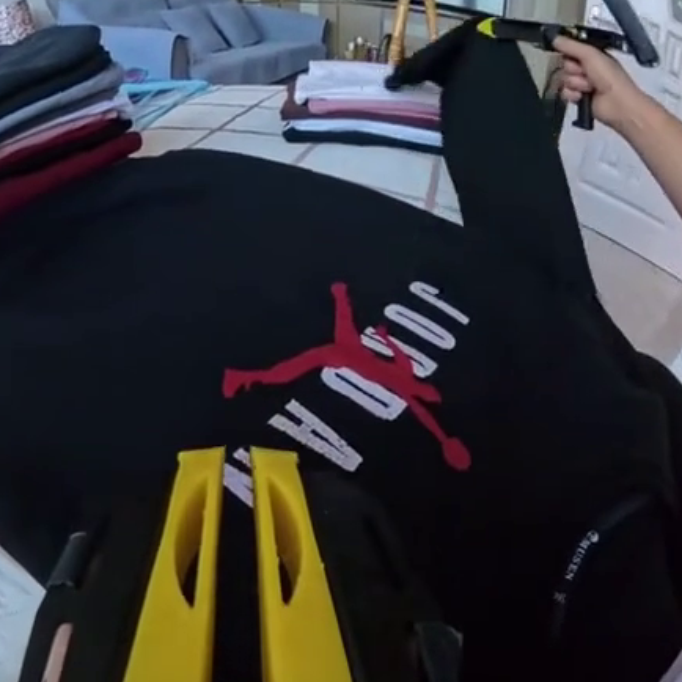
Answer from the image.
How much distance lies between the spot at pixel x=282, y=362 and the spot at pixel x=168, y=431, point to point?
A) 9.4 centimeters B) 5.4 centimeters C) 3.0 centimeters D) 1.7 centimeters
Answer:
A
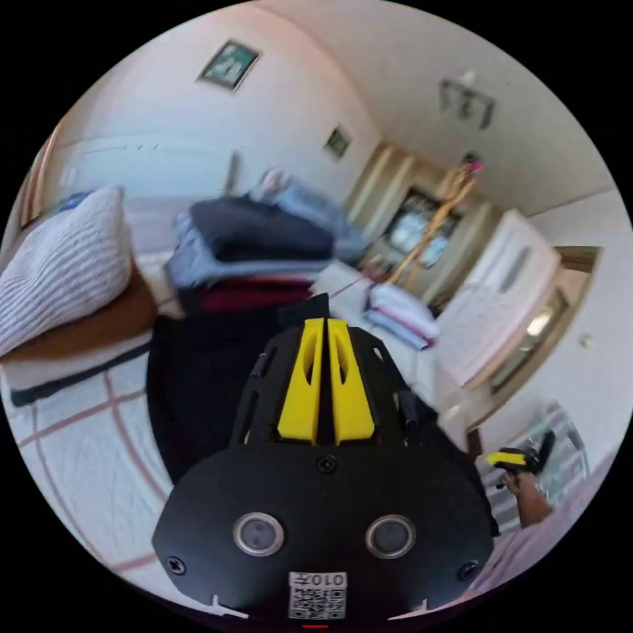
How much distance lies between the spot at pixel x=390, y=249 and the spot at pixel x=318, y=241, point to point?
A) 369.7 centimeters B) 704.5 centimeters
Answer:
A
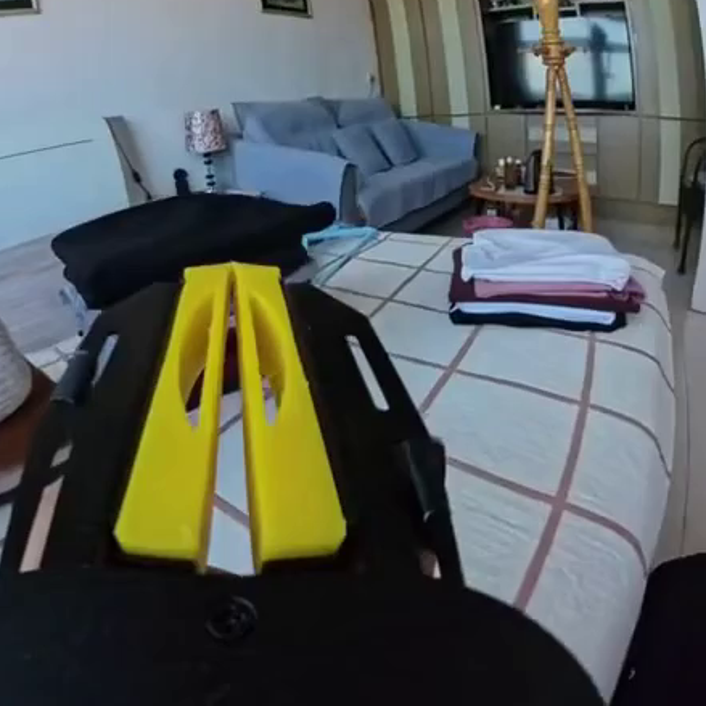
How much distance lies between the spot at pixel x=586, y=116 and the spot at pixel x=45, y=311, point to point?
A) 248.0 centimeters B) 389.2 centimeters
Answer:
B
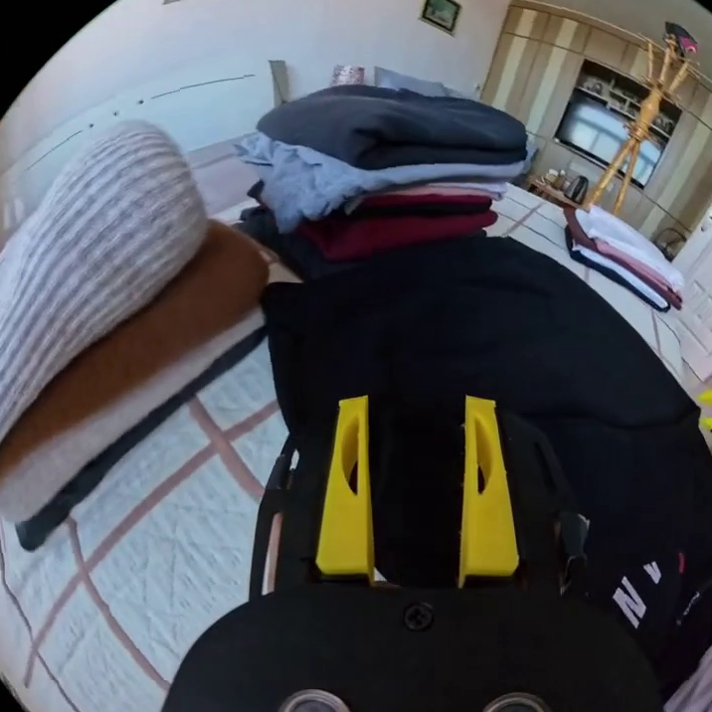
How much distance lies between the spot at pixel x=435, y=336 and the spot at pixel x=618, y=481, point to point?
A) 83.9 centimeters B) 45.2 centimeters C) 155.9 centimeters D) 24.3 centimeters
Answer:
D
